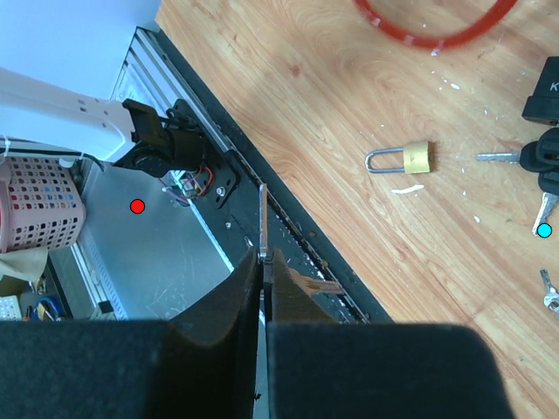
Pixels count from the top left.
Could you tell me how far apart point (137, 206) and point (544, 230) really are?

~66.2 cm

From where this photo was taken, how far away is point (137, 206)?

It's about 74.2 cm away.

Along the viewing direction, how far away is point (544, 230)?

It's about 30.9 cm away.

